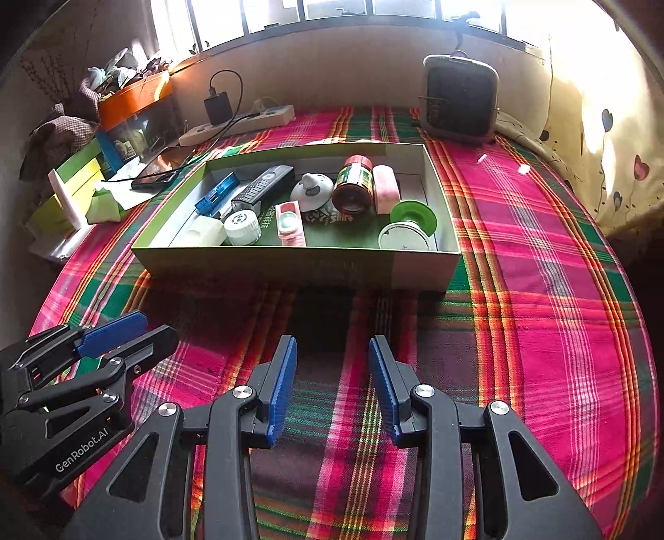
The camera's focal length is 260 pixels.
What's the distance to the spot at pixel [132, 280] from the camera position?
7.7 inches
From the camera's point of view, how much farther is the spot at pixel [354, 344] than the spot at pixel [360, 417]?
1.0 inches
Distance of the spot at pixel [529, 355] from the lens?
4.5 inches
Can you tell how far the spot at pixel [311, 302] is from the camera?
6.3 inches
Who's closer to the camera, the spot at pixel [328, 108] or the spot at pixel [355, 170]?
the spot at pixel [355, 170]
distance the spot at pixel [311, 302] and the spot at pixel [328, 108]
19.0 inches
